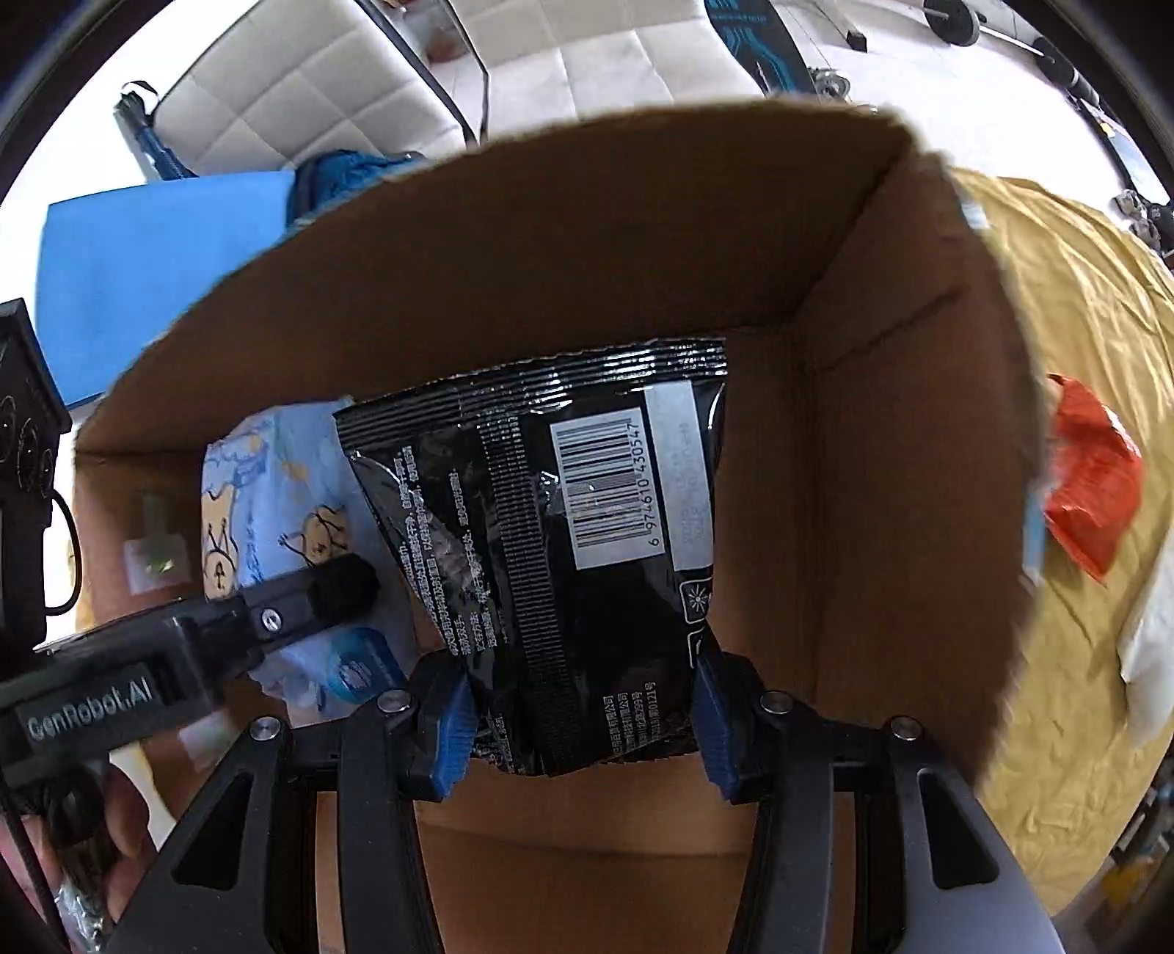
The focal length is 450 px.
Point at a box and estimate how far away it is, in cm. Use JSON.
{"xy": [882, 452], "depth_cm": 8.6}
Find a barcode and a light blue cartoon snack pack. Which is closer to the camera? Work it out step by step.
Barcode: at (605, 461), depth ≈ 7.2 cm
Light blue cartoon snack pack: at (283, 505), depth ≈ 9.8 cm
Compare the depths: 7.2 < 9.8
Answer: barcode
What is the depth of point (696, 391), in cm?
7.0
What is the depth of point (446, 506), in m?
0.073
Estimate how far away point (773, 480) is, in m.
0.139
